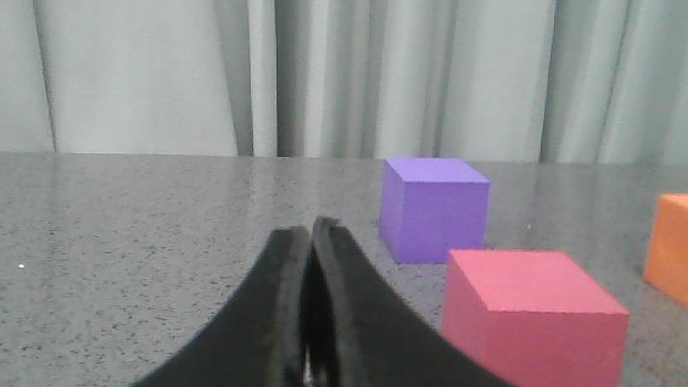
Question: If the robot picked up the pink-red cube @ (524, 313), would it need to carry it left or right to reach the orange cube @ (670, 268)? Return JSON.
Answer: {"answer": "right"}

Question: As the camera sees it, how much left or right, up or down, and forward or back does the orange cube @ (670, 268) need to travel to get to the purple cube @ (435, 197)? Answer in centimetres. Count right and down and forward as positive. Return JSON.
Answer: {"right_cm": -14.7, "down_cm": -4.3, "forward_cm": 1.9}

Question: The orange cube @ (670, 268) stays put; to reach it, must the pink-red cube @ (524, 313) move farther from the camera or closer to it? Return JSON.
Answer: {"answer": "farther"}

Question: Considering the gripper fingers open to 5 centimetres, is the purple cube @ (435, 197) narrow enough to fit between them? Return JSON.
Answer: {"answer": false}

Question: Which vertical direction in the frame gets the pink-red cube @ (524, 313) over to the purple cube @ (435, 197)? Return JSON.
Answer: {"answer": "up"}

